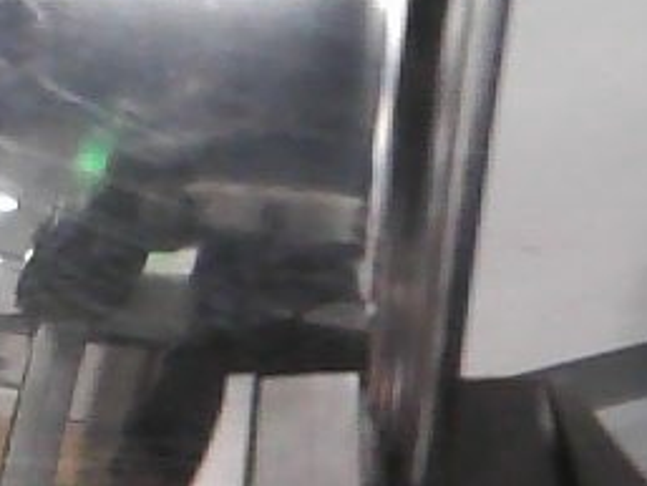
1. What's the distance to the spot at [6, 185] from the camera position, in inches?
5.3 in
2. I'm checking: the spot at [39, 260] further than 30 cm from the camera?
no
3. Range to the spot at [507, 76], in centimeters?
100.6 cm
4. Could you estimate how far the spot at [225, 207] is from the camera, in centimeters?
13.5 cm
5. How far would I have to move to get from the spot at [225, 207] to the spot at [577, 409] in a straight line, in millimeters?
47 mm
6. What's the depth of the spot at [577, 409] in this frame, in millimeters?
106 mm
